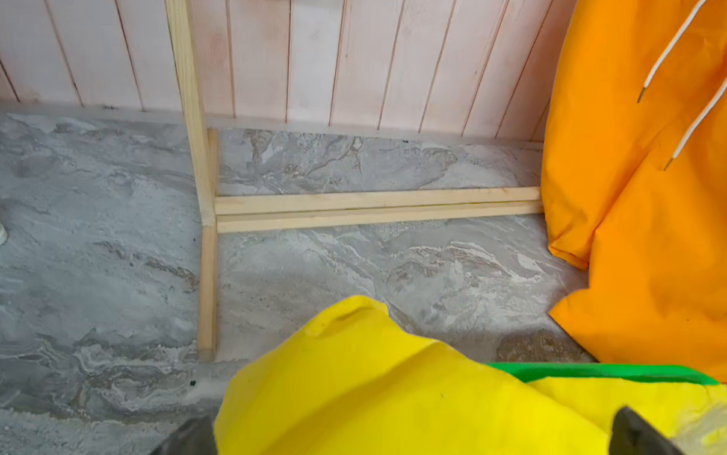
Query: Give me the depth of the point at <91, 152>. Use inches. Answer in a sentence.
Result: The range from the camera to the point at <91, 152> is 19.3 inches.
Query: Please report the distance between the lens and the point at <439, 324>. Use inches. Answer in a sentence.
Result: The point at <439, 324> appears at a camera distance of 16.4 inches.
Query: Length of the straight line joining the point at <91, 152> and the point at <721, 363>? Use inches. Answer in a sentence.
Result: Measured in 3D, the distance from the point at <91, 152> to the point at <721, 363> is 28.0 inches.
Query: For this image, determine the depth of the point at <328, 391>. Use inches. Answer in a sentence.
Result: The depth of the point at <328, 391> is 9.4 inches.
